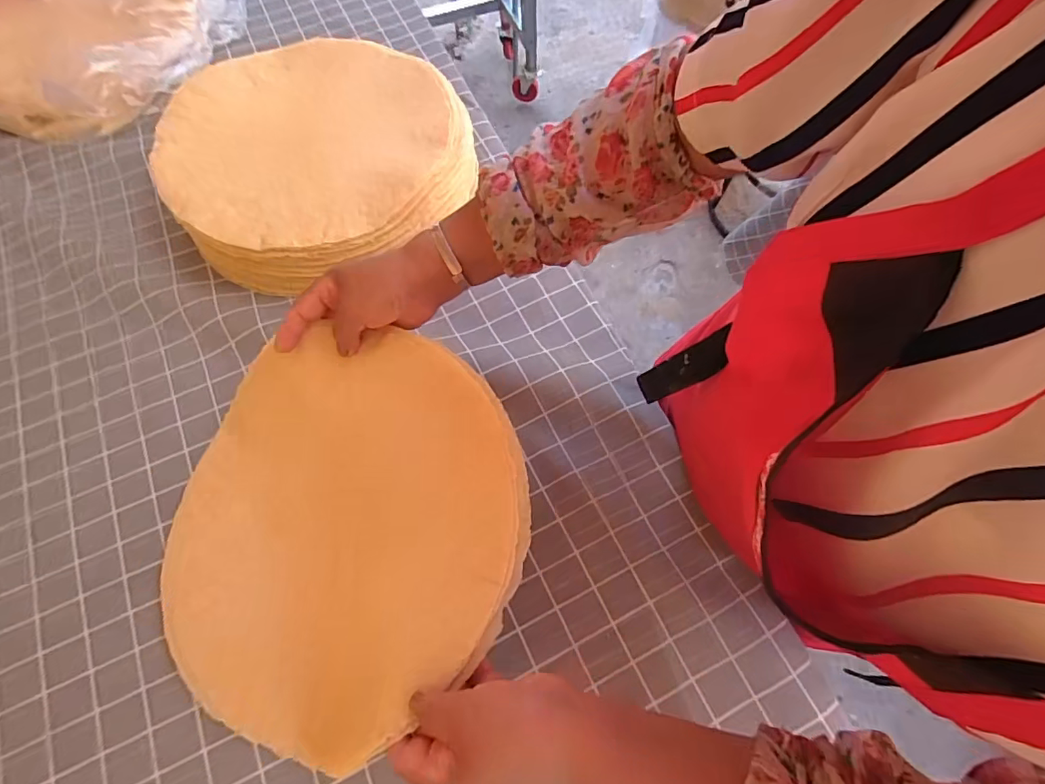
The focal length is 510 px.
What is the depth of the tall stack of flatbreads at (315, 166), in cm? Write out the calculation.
Edges: (149, 166), (479, 166)
Physical span ≈ 42.5 cm
Apparent span = 479 − 149 = 330 px
Depth = focal length × physical span ÷ apparent span = 510 × 42.5 ÷ 330 = 65.7 cm
